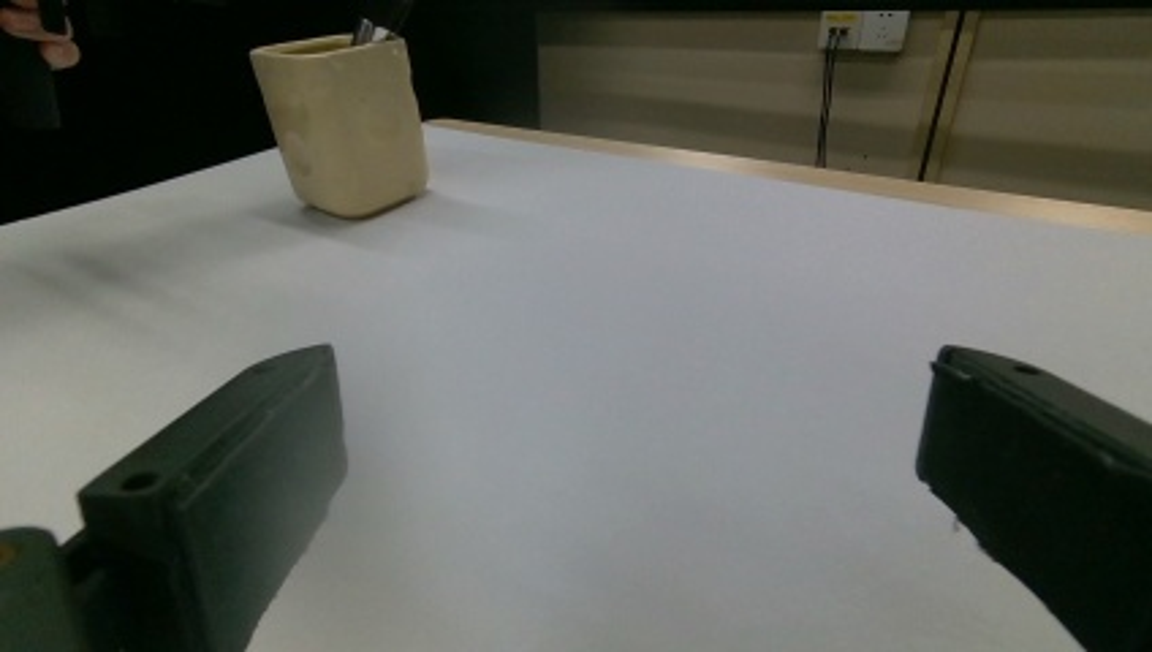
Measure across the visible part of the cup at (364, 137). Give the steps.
Actual size ≈ 13.5 cm
Edge pixels: (332, 36), (387, 210)
Size in pixels = √((387 - 332)² + (210 - 36)²) = 182 px
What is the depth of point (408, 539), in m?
0.184
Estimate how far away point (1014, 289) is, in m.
0.279
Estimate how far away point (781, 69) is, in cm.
137.8
